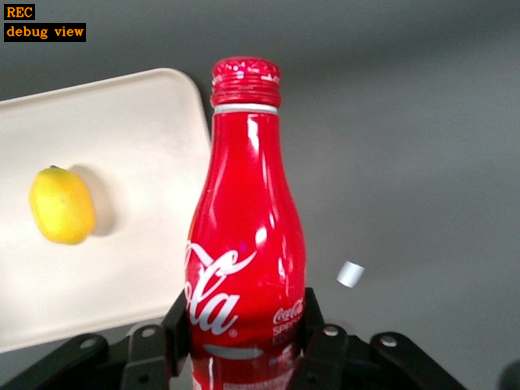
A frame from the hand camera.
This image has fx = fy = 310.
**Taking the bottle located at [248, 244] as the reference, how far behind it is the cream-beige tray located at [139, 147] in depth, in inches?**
9.0 in

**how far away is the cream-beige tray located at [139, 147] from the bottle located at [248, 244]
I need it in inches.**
10.7 in

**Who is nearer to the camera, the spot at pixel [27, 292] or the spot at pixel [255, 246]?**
The spot at pixel [255, 246]

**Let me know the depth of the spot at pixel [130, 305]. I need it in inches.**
14.4 in

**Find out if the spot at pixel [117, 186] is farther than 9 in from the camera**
Yes

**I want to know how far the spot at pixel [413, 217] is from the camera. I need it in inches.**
14.5 in

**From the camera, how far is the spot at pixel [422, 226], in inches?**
14.6 in

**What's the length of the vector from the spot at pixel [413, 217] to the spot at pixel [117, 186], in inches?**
13.4 in

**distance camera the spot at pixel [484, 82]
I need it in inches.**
13.7 in

